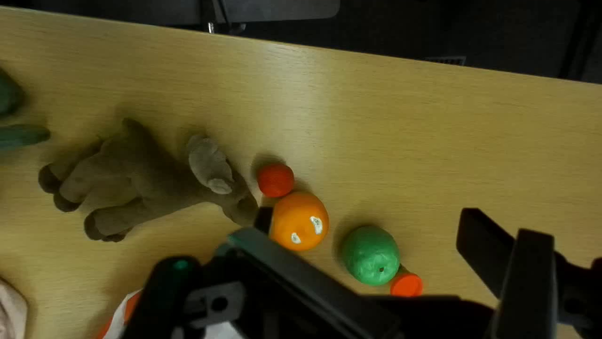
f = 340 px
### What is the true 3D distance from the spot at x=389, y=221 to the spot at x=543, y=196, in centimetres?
28.3 cm

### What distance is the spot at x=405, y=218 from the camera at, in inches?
20.6 in

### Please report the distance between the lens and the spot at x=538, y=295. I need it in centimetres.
8.7 cm

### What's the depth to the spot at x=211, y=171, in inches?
14.7 in

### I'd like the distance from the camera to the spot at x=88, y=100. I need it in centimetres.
36.5 cm

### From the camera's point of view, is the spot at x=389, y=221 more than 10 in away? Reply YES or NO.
YES

